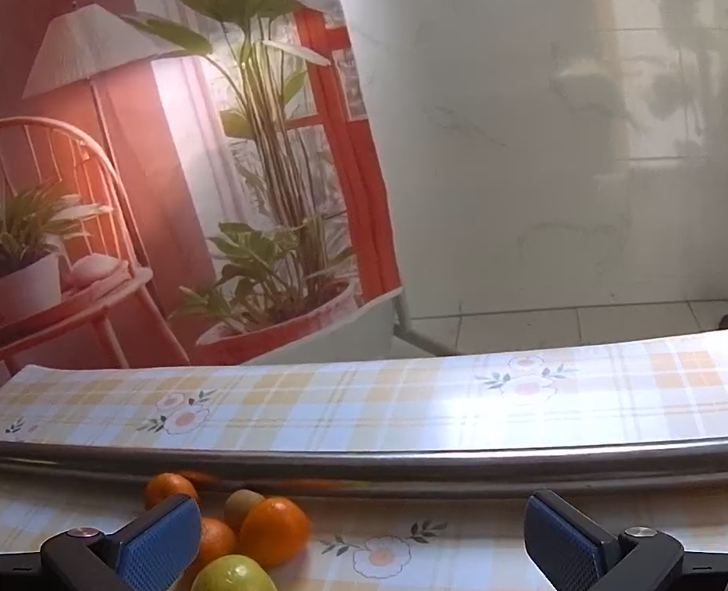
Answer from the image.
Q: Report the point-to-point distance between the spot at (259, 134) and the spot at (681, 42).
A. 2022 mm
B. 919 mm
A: B.
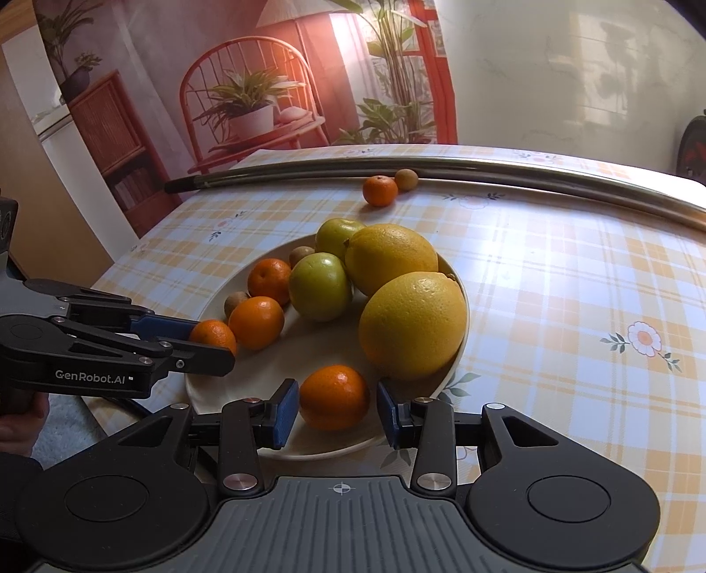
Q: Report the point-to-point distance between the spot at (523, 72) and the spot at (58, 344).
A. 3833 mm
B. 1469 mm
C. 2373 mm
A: B.
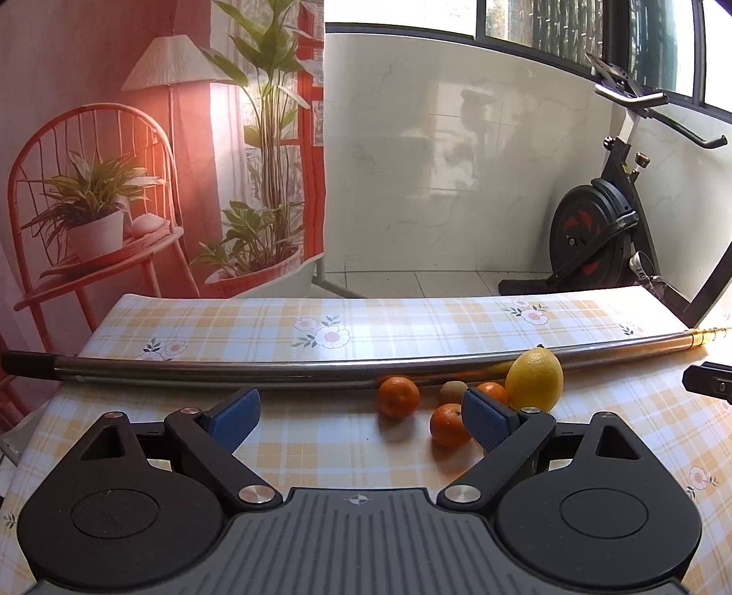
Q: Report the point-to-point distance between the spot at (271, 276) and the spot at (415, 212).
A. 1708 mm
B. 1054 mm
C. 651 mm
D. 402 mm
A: C.
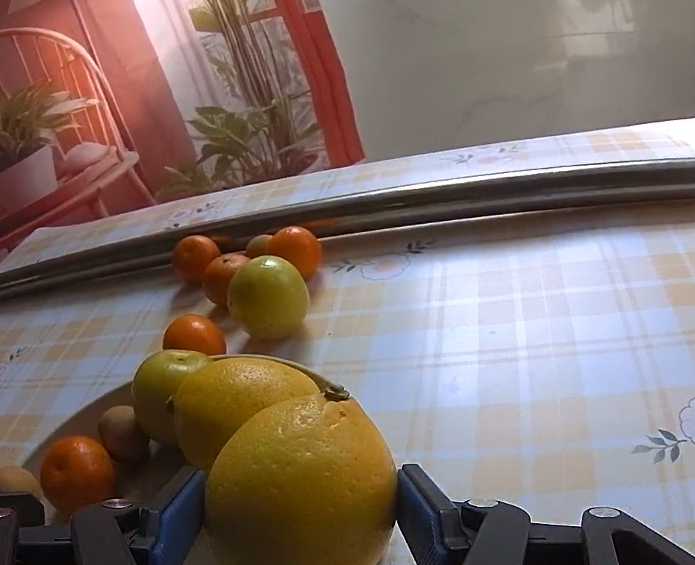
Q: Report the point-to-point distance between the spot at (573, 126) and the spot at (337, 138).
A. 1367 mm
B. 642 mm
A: B.
